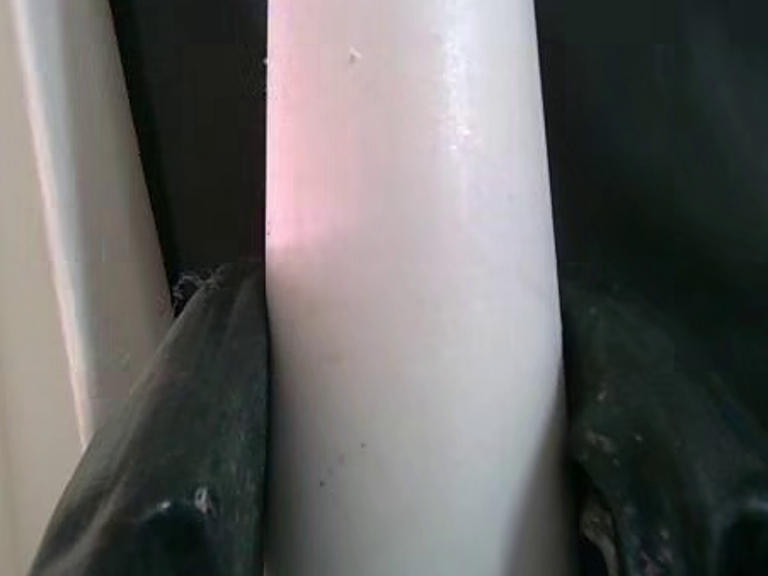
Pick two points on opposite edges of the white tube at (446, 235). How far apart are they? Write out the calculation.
Real size ≈ 3.4 cm
Edge pixels: (268, 235), (552, 235)
Size in pixels = 552 − 268 = 284 px
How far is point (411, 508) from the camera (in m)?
0.068
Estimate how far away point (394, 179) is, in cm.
7.5
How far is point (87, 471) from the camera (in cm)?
6.4
